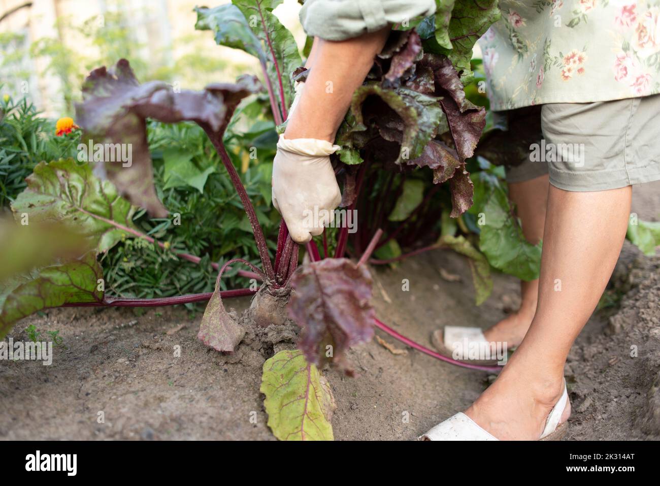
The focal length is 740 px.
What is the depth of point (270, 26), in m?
1.134
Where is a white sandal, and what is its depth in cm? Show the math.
Position in the image: (477, 433)
Endpoints: (417, 439), (566, 421)
Size in the image = sqrt((566 - 417)^2 + (439 - 421)^2) = 150 px
Real size ≈ 19.1 cm
Distance from the camera = focal length * real size / size in the image = 740 * 19.1 / 150 = 94.2 cm
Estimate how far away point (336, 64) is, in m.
0.846
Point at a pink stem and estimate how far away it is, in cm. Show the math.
Position in the image: (161, 300)
Endpoints: (61, 305), (256, 291)
Size in the image = sqrt((256 - 61)^2 + (305 - 291)^2) = 196 px
Real size ≈ 28.2 cm
Distance from the camera = focal length * real size / size in the image = 740 * 28.2 / 196 = 106.5 cm
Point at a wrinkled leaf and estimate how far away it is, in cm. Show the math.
Position in the image: (129, 124)
Endpoints: (89, 154), (253, 76)
Size in the image = sqrt((253 - 89)^2 + (154 - 76)^2) = 182 px
Real size ≈ 21.6 cm
Distance from the camera = focal length * real size / size in the image = 740 * 21.6 / 182 = 87.8 cm
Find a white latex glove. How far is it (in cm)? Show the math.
Position in the image: (304, 186)
Endpoints: (301, 138), (307, 240)
Size in the image = sqrt((307 - 301)^2 + (240 - 138)^2) = 102 px
Real size ≈ 12.7 cm
Distance from the camera = focal length * real size / size in the image = 740 * 12.7 / 102 = 92.1 cm
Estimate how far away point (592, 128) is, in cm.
89.4
